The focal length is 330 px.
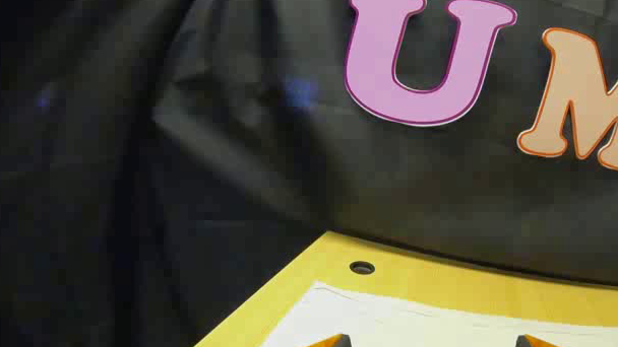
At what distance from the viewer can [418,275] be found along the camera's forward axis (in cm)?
61.0

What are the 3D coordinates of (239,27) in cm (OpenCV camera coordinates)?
(-22.0, -42.1, 77.2)

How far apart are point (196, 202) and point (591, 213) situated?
3.205 ft

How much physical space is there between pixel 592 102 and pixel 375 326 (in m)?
0.664

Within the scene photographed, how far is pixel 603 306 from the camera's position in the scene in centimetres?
41.7

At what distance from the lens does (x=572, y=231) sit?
0.542 m

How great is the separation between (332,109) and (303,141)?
0.113m

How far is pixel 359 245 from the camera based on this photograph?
763 mm

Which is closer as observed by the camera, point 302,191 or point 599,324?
point 599,324

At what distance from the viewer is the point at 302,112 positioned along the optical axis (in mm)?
753

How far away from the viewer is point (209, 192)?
2.699 feet

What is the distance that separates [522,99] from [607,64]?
232 mm

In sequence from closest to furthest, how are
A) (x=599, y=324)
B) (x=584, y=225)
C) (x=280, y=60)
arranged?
(x=599, y=324)
(x=584, y=225)
(x=280, y=60)

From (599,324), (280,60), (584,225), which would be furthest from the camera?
(280,60)

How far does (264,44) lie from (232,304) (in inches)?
28.85

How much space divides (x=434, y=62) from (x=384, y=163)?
0.275 metres

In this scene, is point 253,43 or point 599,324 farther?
point 253,43

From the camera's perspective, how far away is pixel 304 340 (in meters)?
0.403

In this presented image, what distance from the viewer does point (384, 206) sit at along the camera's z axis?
2.413 ft

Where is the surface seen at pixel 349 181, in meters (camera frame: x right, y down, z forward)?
(0.093, 0.020, 0.750)

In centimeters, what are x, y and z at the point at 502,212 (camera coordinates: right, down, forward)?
(42.0, 9.6, 61.5)

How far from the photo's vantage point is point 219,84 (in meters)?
0.808
